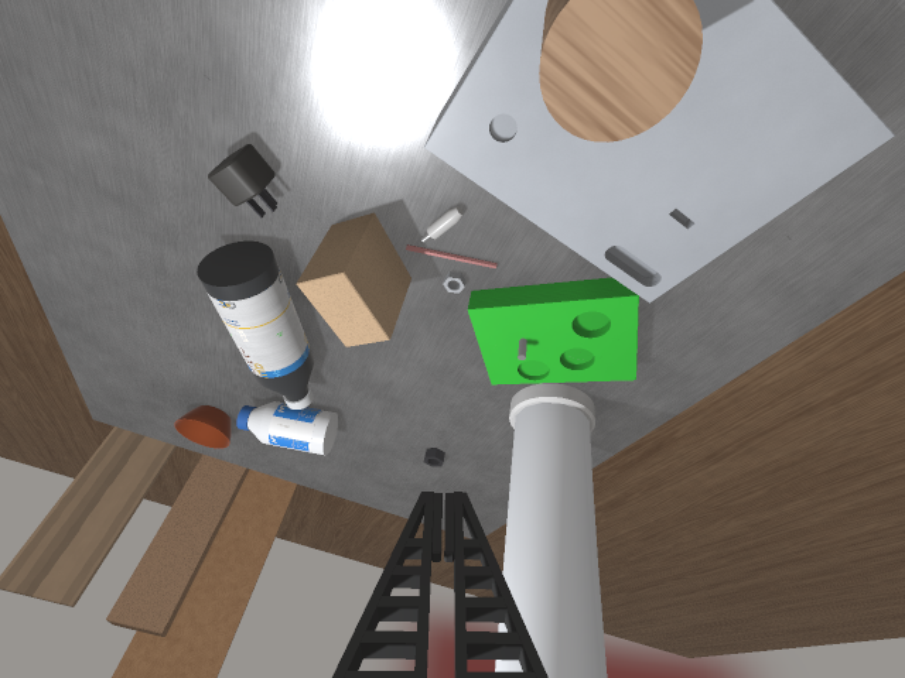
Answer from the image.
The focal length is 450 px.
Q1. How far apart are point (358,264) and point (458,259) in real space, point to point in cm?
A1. Approx. 9 cm.

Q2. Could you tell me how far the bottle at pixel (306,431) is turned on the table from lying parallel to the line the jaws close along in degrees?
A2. Approx. 4°.

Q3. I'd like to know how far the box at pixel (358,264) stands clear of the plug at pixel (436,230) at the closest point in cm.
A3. Approx. 3 cm.

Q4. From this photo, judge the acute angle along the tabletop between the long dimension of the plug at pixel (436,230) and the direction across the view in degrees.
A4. Approx. 45°.

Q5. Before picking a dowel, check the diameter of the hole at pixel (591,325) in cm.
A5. Approx. 3 cm.

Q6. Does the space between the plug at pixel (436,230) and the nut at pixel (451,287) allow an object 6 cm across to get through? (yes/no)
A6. No.

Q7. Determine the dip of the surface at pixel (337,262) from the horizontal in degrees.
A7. Approx. 90°.

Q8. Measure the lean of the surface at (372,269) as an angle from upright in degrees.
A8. Approx. 0°.

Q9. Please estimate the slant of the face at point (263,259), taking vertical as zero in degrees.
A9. Approx. 0°.

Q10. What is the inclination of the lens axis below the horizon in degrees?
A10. Approx. 42°.

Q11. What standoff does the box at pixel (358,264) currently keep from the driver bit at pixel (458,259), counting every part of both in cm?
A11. Approx. 1 cm.

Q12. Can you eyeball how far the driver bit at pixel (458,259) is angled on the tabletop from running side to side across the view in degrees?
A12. Approx. 7°.

